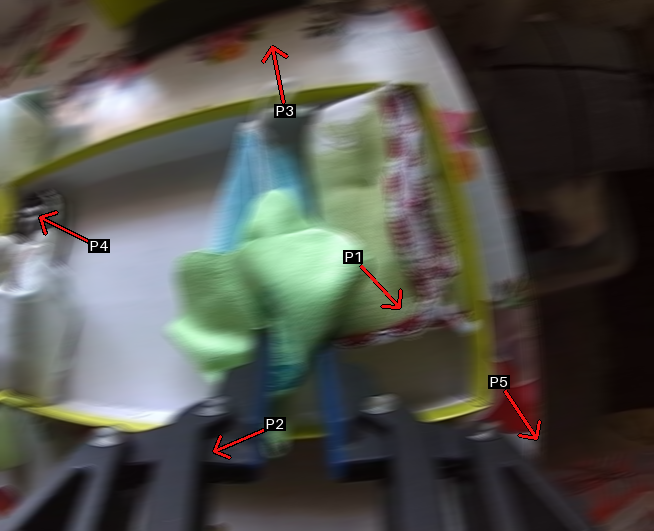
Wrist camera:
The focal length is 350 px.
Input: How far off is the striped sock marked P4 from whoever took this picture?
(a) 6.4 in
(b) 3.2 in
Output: a
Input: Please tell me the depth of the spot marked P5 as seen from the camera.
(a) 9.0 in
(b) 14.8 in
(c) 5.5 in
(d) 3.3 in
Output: c
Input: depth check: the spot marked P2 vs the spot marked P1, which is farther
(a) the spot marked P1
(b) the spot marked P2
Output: a
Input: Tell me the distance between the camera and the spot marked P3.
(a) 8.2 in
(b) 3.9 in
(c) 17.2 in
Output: a
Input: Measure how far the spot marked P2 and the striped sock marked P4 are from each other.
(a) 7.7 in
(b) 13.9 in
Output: a
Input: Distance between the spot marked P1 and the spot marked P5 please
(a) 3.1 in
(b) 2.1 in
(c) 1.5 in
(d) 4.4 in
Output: d
